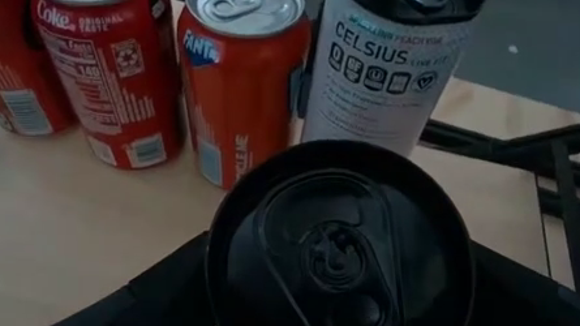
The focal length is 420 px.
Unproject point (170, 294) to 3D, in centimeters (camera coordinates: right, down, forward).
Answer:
(-2.0, 2.2, 7.0)

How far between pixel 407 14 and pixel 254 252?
0.102 meters

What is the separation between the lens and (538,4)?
241.6 centimetres

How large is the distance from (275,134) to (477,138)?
0.354 m

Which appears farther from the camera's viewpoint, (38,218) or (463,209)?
(463,209)

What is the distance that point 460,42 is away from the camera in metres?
0.150

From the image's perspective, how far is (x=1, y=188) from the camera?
0.263 m

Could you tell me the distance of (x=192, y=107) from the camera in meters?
0.226

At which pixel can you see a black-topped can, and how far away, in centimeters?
(340,267), 8.4 centimeters

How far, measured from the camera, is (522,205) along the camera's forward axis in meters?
0.292

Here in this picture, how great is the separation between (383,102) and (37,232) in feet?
0.705

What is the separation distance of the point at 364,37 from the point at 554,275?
8.64 inches

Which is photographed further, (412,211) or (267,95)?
(267,95)

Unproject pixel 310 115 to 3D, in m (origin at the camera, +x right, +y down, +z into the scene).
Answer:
(0.010, -0.022, 0.196)

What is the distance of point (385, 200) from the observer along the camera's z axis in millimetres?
92

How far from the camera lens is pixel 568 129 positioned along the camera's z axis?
15.53 inches

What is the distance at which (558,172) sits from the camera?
10.61 inches

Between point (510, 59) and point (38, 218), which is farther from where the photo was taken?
point (510, 59)
